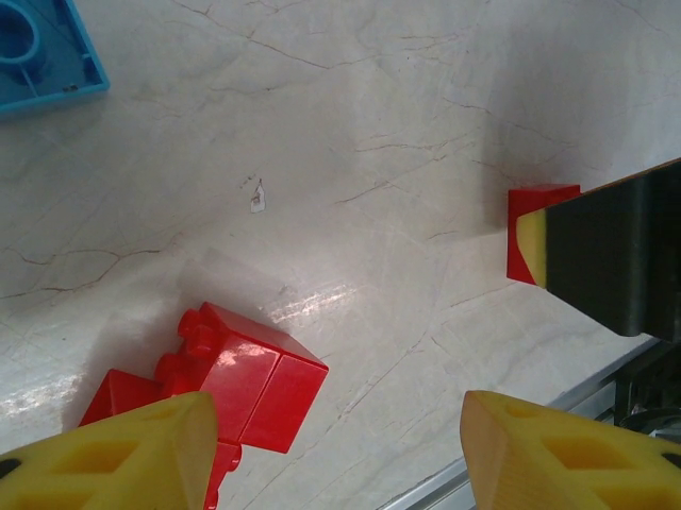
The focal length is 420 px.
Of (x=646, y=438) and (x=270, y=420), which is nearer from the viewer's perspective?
(x=646, y=438)

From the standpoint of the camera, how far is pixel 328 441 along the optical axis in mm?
184

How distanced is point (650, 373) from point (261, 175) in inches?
13.63

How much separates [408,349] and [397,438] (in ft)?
0.154

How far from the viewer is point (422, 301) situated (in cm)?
19.7

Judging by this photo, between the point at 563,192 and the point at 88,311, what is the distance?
0.675ft

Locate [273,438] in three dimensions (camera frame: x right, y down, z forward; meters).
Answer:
(-0.019, 0.058, 0.132)

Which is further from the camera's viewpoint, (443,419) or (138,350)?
(443,419)

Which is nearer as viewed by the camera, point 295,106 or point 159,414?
point 159,414

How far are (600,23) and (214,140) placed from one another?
224mm

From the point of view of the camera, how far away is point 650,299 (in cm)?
14.8

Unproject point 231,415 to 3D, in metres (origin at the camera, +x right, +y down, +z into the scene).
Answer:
(-0.031, 0.047, 0.123)

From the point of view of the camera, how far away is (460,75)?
18.4 centimetres

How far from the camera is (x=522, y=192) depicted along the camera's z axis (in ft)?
0.680

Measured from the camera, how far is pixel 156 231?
0.133 meters

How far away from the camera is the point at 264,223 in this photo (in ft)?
0.495

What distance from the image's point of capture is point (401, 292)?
0.190 metres

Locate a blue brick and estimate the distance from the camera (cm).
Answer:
(43,54), 9.5 cm
